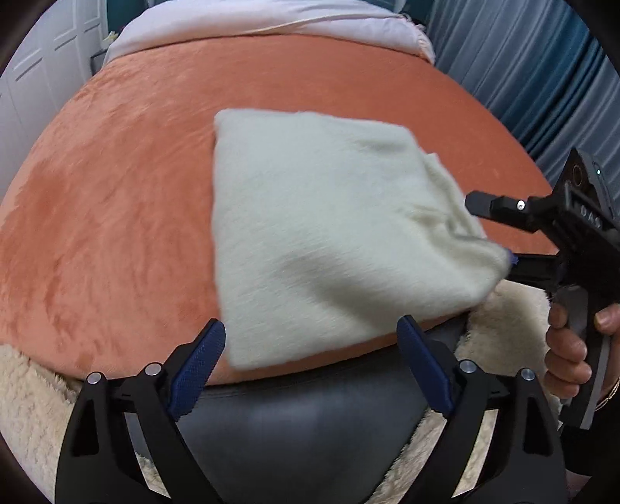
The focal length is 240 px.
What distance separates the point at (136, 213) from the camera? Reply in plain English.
In camera coordinates, the point at (136, 213) has a depth of 20.6 centimetres.
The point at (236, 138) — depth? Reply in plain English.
The point at (236, 138) sits 21.0 centimetres from the camera.
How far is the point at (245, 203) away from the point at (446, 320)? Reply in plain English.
The 3D distance between the point at (245, 203) and the point at (446, 320) comes to 23.5 centimetres.
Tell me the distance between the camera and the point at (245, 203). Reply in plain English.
The distance between the lens and the point at (245, 203) is 17.4 centimetres.
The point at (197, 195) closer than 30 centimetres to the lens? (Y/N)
Y
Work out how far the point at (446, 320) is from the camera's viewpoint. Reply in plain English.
As far as I can tell, the point at (446, 320) is 22.5 centimetres from the camera.
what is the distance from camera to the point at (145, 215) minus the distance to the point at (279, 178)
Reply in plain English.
Compared with the point at (279, 178), the point at (145, 215) is farther from the lens by 2.8 centimetres.
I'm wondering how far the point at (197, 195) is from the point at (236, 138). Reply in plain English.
The point at (236, 138) and the point at (197, 195) are 7.2 centimetres apart.
